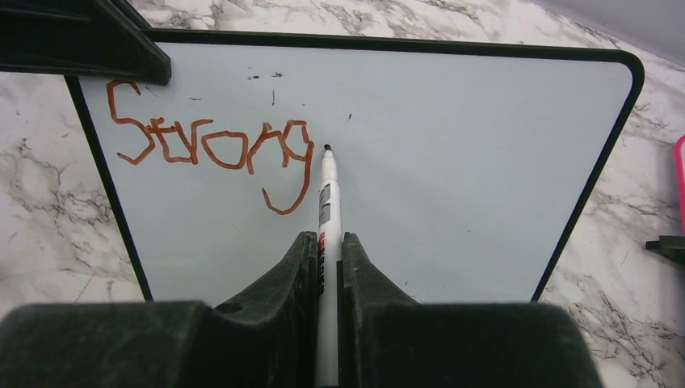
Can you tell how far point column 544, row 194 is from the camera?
~0.216 meters
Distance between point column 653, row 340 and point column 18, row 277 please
~0.562 meters
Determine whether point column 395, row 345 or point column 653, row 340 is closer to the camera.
Point column 395, row 345
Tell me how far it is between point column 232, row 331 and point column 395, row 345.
~0.021 meters
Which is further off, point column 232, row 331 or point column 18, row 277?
Point column 18, row 277
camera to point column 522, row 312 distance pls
~0.033 meters
